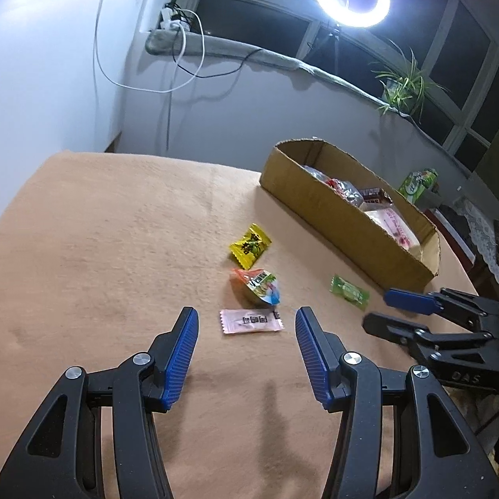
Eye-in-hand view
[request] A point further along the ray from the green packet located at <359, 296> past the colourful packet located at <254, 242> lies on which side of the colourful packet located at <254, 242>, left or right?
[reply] Left
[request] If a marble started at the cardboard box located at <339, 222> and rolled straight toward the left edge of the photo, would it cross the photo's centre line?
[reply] Yes
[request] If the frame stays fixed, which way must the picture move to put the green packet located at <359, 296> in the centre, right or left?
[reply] Left
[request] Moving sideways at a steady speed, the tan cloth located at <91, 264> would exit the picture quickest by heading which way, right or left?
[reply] Left
